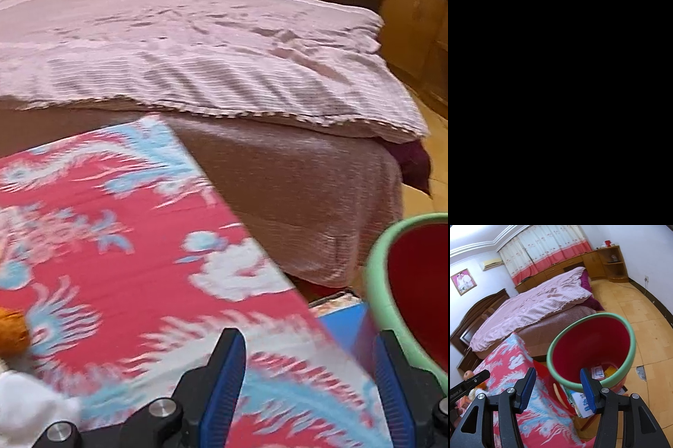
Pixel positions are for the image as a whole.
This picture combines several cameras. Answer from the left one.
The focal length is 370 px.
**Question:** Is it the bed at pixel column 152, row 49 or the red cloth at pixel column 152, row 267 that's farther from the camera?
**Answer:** The bed

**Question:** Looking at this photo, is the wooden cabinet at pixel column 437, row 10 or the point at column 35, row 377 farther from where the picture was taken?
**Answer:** The wooden cabinet at pixel column 437, row 10

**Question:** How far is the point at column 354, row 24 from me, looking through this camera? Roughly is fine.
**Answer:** 1264 mm

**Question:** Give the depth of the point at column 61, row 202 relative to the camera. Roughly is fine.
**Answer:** 316 mm

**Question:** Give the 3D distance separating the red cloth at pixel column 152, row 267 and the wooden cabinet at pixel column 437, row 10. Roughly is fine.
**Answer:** 2695 mm

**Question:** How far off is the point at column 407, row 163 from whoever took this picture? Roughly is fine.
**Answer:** 656 mm

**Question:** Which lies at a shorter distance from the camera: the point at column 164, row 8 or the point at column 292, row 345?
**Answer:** The point at column 292, row 345

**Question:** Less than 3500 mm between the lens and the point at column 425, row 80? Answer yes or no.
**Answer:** Yes

